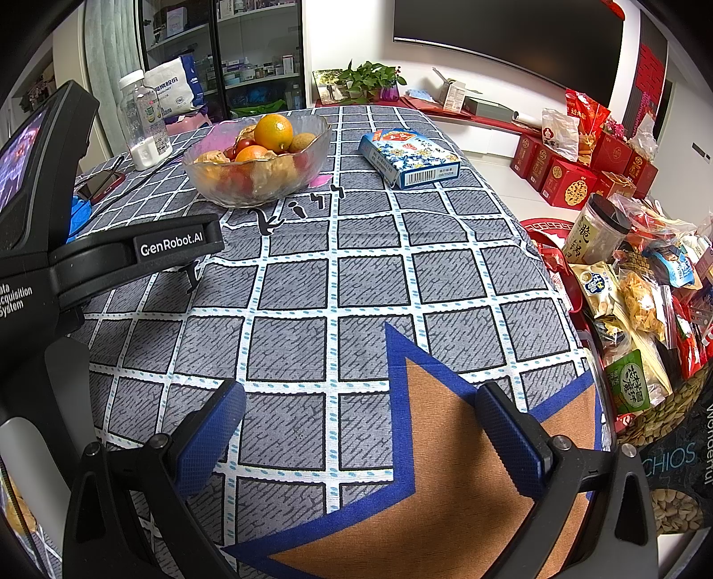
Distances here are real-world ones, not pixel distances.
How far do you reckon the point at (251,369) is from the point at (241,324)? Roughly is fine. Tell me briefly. Around 26 millimeters, point to point.
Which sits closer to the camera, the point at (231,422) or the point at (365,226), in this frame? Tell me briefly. The point at (231,422).
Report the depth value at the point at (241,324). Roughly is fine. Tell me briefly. Roughly 125 millimeters.
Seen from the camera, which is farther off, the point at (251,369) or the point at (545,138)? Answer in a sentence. That would be the point at (545,138).
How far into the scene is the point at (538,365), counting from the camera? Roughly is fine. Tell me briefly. About 106 millimeters.
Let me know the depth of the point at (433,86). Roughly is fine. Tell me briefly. 1377 millimeters.
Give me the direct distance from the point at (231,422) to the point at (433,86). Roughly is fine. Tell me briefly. About 2001 millimeters, straight-line.
